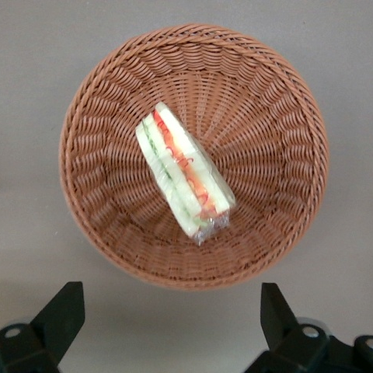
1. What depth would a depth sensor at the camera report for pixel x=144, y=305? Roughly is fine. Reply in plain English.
From the look of it, pixel x=144, y=305 is 44 cm from the camera.
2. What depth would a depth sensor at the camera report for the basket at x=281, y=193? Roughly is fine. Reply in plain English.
From the look of it, the basket at x=281, y=193 is 37 cm from the camera.
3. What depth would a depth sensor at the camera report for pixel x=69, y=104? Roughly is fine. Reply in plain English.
From the look of it, pixel x=69, y=104 is 37 cm from the camera.
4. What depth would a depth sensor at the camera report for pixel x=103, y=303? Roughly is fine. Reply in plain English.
From the look of it, pixel x=103, y=303 is 44 cm from the camera.
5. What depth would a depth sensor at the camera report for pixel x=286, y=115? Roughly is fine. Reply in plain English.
From the look of it, pixel x=286, y=115 is 33 cm from the camera.
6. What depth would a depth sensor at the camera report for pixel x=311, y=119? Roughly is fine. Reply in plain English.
From the look of it, pixel x=311, y=119 is 30 cm from the camera.
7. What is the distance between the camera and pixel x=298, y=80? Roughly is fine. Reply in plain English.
From the look of it, pixel x=298, y=80 is 30 cm from the camera.
